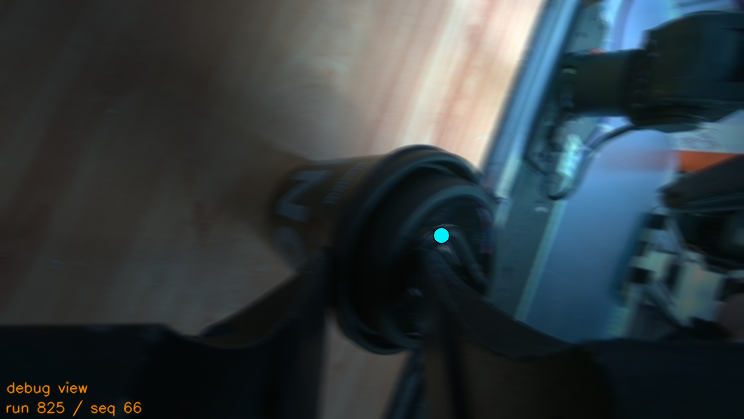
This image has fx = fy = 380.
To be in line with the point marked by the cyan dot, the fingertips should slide 2.5 centimetres right.
